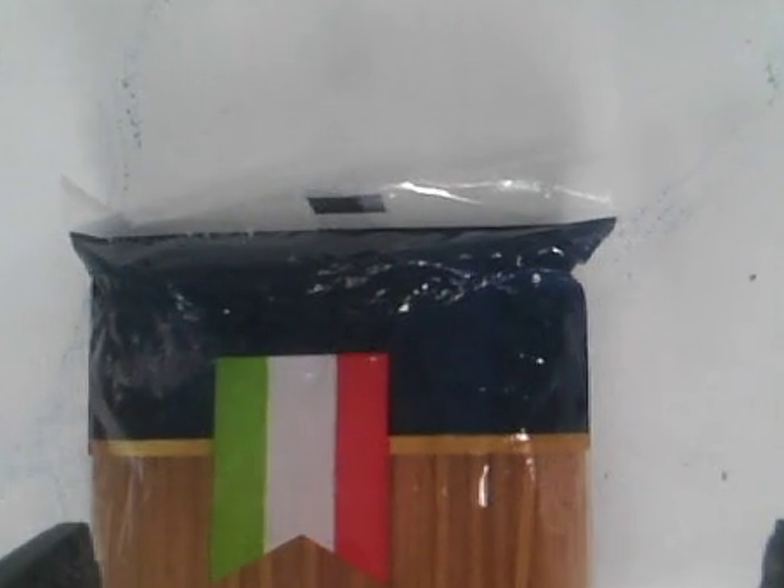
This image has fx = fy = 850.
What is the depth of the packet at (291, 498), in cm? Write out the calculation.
True size: about 8.6 cm
Endpoints: (94, 498), (587, 498)
Apparent size = 587 - 94 = 493 px
Distance = focal length * true size / apparent size = 850 * 8.6 / 493 = 14.8 cm
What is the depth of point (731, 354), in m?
0.153
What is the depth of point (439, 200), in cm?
16.6
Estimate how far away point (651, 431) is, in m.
0.155
